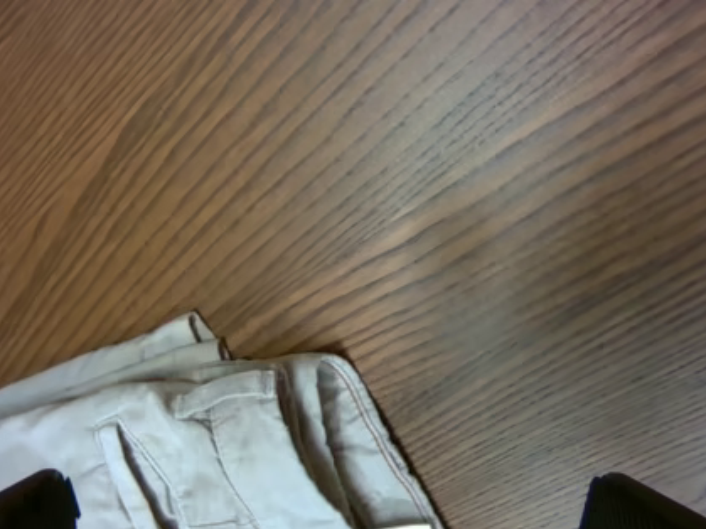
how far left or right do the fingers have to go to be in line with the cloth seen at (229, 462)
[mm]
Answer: left 48mm
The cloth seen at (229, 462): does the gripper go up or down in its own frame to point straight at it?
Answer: down
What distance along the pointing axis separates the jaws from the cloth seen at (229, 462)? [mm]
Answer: 134mm
